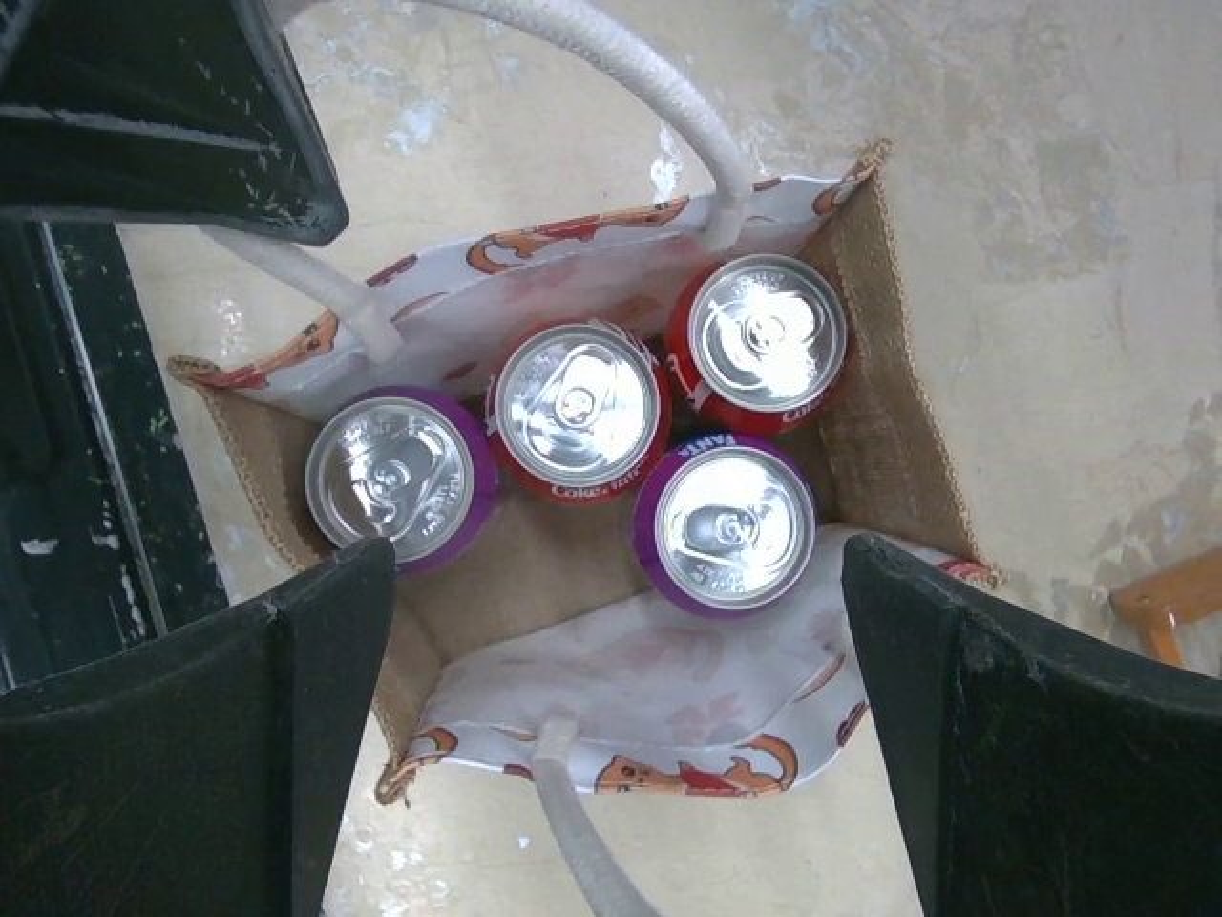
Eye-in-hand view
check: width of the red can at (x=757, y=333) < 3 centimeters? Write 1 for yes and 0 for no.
0
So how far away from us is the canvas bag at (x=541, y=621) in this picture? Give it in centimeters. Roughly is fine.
36
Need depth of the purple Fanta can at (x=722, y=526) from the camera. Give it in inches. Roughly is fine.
10
